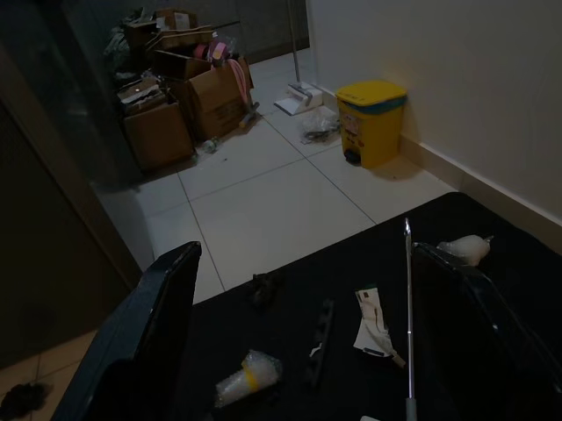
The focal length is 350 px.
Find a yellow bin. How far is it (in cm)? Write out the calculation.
Pixel: (371, 105)
Opposite edges: (341, 128), (400, 121)
Size in pixels = √((400 - 341)² + (128 - 121)²) = 59 px
Physical size ≈ 22.3 cm
Distance = focal length · physical size / size in pixels = 350 · 22.3 / 59 = 132.3 cm
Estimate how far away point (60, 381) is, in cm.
89.0
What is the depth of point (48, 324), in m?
0.910
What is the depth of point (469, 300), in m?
0.078
